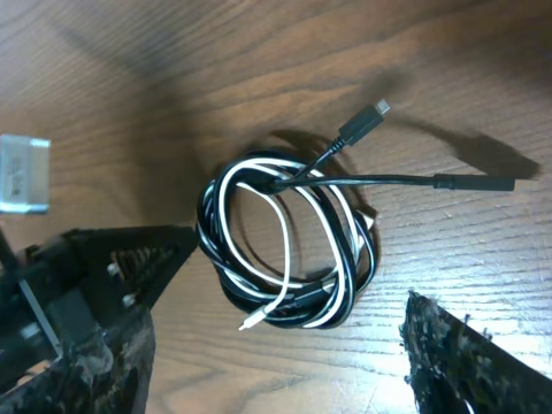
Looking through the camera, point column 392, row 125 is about 207 millimetres away.
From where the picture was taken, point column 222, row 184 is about 256 millimetres away.
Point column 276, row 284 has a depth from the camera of 263 millimetres.
